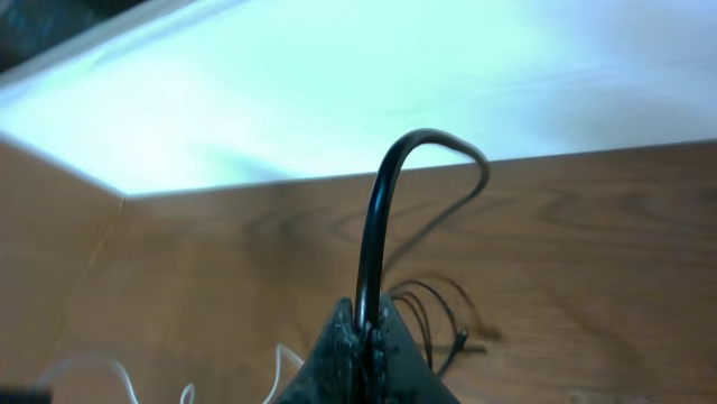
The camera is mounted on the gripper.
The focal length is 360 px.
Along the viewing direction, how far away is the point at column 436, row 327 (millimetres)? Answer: Approximately 488 millimetres.
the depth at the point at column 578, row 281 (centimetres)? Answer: Roughly 43.8 centimetres from the viewpoint.
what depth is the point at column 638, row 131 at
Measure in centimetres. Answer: Looks like 44.9 centimetres.
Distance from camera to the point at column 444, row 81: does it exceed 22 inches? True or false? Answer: False.
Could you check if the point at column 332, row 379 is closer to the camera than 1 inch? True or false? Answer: False.
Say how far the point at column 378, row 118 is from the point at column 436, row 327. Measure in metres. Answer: About 0.298 metres apart.
